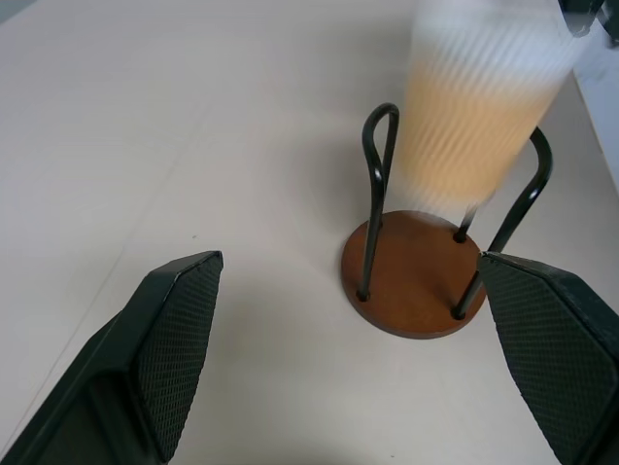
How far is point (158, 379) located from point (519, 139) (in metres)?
0.175

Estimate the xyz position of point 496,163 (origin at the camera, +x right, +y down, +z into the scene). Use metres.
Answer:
(0.088, -0.032, 0.180)

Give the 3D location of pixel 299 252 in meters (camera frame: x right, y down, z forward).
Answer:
(-0.007, 0.015, 0.297)

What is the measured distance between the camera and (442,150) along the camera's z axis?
18.1 cm

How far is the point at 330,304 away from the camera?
0.272m

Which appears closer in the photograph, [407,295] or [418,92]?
[418,92]

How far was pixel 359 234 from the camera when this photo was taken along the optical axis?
298 mm

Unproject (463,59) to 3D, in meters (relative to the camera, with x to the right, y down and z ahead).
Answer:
(0.061, -0.069, 0.152)

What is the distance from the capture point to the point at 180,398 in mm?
74

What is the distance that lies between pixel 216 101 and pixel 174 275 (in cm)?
38.2

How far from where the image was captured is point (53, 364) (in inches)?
10.03

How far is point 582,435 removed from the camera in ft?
0.210

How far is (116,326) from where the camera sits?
0.066 meters

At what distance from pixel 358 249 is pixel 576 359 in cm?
22.5

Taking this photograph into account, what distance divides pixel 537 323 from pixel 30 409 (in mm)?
290

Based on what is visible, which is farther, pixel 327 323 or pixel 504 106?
pixel 327 323

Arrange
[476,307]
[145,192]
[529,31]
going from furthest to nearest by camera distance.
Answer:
1. [145,192]
2. [476,307]
3. [529,31]

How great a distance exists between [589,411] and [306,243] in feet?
0.804

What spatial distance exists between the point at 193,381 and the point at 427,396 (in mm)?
191

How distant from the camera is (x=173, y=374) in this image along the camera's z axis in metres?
0.071

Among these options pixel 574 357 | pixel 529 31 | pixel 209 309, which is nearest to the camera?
pixel 574 357

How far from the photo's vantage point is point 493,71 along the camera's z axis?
0.149 m

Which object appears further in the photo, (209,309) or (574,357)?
(209,309)
